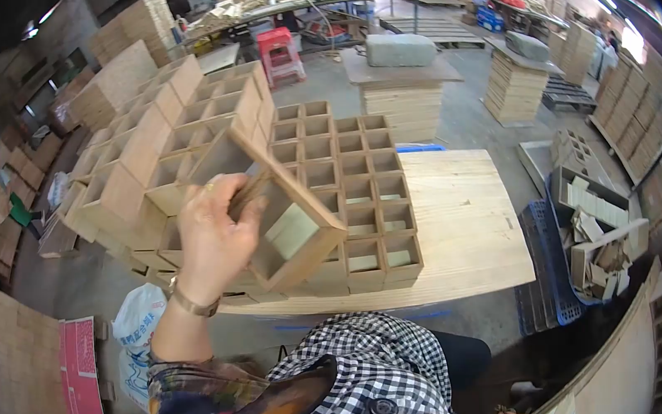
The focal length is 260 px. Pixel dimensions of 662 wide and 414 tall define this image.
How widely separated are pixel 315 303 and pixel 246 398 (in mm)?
532

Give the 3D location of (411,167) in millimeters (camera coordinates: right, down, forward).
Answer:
(297, -146, 904)

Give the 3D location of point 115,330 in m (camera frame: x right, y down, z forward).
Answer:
(-1.050, 0.598, 0.800)

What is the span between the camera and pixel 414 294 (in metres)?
0.680

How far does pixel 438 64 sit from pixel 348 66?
47.3 cm

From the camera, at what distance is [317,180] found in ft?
2.150

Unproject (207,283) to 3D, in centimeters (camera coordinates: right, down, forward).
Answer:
(-11.2, 7.0, 20.6)

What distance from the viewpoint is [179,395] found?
15.2 centimetres

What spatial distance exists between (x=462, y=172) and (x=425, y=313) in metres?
0.611

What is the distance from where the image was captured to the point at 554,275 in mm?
707

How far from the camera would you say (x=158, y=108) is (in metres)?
0.438

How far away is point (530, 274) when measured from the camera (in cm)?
63.9

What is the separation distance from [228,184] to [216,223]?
3.9 centimetres

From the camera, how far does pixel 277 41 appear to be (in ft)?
6.009

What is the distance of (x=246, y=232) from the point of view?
219mm

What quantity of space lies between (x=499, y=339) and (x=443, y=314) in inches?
13.35

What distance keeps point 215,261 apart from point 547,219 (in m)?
1.216

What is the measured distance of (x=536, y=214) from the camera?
0.866 metres
